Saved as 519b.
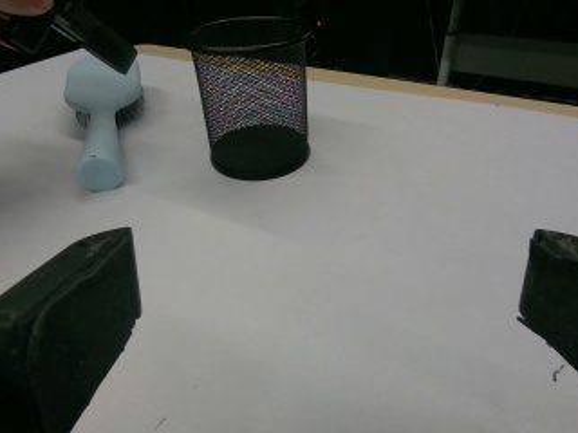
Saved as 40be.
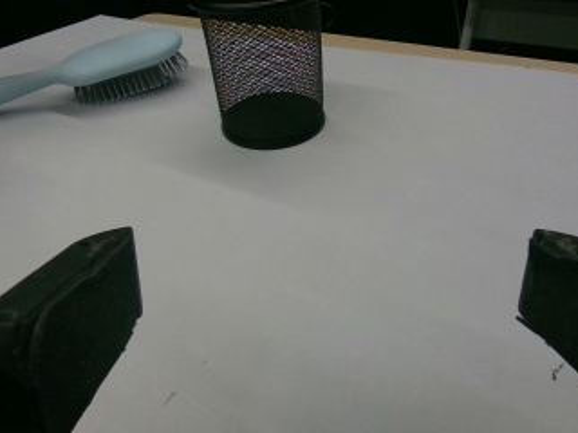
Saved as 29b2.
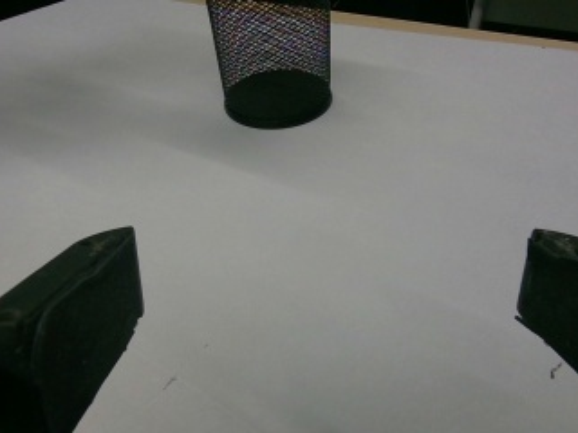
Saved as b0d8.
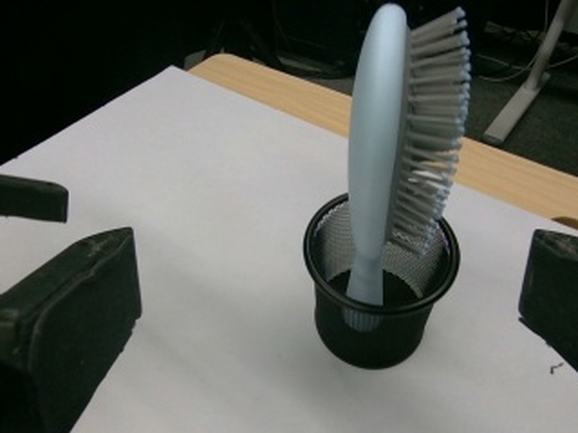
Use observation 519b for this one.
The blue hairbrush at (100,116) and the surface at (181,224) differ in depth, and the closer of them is the surface at (181,224).
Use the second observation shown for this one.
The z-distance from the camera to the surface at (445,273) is 19.3 cm.
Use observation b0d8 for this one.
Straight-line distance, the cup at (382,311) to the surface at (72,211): 34.0 cm.
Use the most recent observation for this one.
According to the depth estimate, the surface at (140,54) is 131.8 cm from the camera.
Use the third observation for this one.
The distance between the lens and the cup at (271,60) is 24.6 cm.
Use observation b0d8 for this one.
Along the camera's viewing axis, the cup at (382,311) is 20.4 cm out.
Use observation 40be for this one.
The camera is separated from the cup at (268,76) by 25.4 cm.
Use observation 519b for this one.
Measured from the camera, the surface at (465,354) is 18.0 cm away.
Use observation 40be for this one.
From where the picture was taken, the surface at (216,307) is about 19.0 cm away.
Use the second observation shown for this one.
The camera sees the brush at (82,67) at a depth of 34.5 cm.
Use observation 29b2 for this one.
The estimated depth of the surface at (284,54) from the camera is 24.5 cm.
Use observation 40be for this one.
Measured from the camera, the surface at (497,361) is 15.8 cm away.
